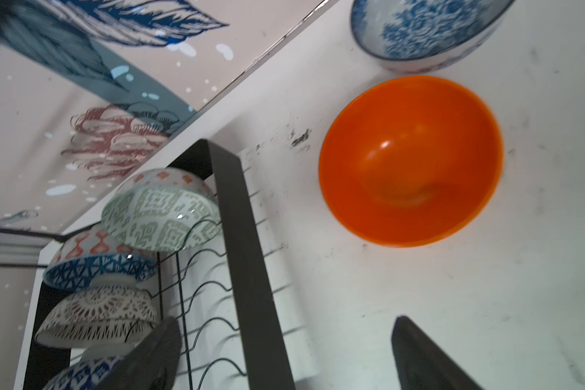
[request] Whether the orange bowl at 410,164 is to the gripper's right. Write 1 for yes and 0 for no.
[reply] 1
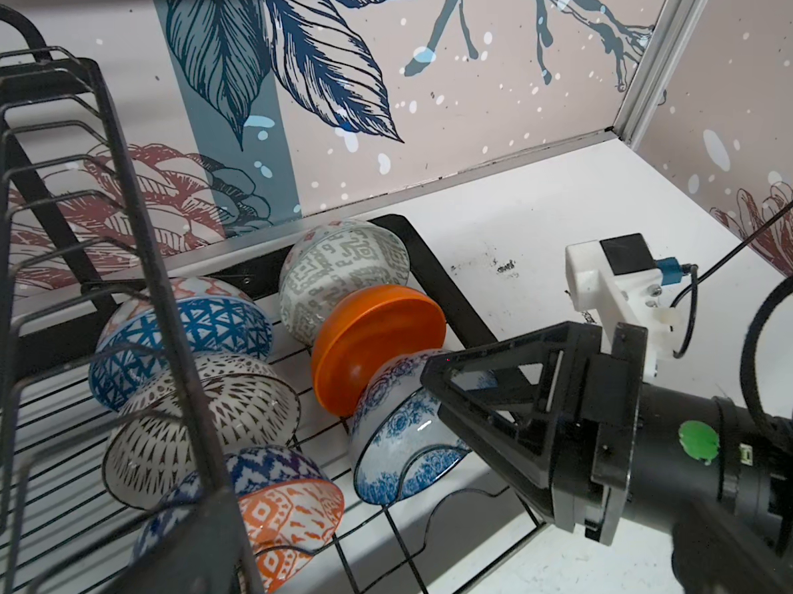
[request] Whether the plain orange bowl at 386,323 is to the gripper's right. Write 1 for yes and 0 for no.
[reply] 0
